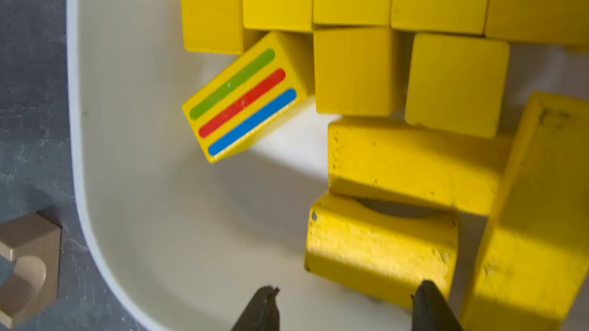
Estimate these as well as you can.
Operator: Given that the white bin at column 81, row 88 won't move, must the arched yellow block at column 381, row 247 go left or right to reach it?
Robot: left
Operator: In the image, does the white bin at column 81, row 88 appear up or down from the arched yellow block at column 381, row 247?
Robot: up
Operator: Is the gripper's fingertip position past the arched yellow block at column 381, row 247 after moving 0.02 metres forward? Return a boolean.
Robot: false
